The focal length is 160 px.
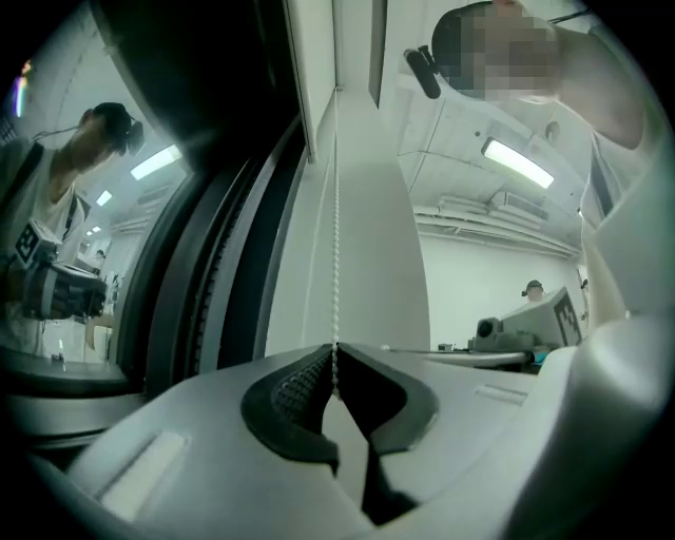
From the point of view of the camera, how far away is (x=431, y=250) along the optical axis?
78.75 inches

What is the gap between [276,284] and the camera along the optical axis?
0.735 feet

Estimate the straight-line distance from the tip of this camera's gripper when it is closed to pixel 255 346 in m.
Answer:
0.123

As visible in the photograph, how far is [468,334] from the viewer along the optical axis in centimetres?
159.1

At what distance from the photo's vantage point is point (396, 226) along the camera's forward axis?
0.257 m

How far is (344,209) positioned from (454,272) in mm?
2266

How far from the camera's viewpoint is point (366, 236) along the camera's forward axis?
9.88 inches

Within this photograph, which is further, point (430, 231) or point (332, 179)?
point (430, 231)

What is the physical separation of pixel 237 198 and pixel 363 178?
0.245 meters

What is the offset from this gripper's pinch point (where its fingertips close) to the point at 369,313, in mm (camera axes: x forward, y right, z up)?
(97, 38, -8)

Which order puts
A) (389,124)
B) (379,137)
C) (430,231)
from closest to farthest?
(379,137) < (389,124) < (430,231)

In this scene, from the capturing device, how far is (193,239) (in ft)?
0.515

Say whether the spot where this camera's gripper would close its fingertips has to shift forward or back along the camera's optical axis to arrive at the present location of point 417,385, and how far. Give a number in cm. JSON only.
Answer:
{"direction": "back", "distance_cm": 5.8}

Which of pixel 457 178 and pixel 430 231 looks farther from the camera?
pixel 430 231

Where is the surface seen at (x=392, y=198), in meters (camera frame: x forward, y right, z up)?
(0.281, 0.109, 0.134)

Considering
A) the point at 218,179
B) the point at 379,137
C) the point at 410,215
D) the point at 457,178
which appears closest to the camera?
the point at 218,179

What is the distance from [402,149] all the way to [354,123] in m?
1.317

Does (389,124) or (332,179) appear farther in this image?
(389,124)

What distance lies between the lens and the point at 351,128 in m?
0.410

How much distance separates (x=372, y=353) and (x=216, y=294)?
0.166m

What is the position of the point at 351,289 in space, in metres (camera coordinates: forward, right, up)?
(0.221, 0.023, -0.030)

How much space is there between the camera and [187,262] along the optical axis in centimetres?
14.6

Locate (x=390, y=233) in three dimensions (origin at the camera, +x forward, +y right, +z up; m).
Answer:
(0.251, 0.091, 0.058)

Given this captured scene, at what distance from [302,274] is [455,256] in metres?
2.452

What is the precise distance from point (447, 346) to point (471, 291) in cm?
83.6

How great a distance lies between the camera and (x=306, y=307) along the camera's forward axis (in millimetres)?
214

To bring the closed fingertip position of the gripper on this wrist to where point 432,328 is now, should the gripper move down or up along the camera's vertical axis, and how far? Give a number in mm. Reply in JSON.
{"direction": "down", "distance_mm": 671}
